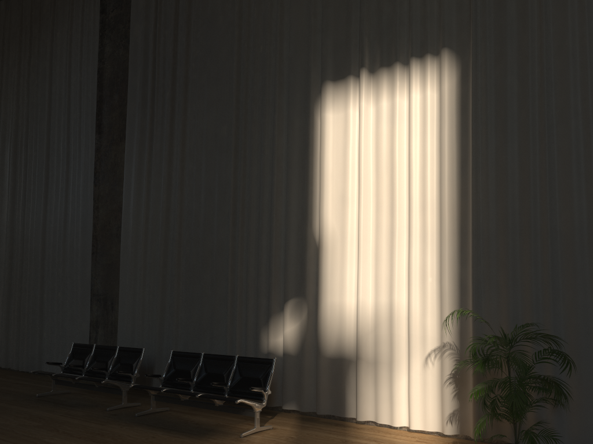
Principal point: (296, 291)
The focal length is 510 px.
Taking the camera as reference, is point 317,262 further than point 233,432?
Yes

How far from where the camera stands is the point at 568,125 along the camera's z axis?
5.08 meters

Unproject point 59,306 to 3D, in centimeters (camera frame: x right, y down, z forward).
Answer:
(-466, 32, 1003)

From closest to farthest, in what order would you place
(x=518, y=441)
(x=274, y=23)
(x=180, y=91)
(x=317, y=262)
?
(x=518, y=441) < (x=317, y=262) < (x=274, y=23) < (x=180, y=91)

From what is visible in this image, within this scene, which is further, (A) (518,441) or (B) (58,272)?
(B) (58,272)

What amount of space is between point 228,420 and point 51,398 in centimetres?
325

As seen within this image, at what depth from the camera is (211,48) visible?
314 inches

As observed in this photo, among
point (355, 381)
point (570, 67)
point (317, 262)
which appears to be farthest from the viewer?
point (317, 262)

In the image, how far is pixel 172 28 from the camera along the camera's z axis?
27.8 ft

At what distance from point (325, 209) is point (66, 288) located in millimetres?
6025

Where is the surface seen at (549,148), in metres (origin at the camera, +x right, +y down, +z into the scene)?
(2.56, -1.44, 5.15)

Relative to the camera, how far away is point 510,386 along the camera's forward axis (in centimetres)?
460

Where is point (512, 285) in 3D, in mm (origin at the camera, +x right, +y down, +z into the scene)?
(2252, -56, 5299)

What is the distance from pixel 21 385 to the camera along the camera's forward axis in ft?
30.1

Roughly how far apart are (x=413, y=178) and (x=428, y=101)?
0.91 metres

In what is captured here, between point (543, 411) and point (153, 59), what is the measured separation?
8.03m

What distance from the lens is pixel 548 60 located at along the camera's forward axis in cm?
524

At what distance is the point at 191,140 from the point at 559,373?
6.21m

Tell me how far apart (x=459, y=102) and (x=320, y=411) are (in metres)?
4.05

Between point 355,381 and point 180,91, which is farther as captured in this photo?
point 180,91

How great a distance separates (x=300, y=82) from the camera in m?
7.00

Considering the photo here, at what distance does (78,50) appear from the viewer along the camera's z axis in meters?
10.1

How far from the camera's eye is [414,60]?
6041mm
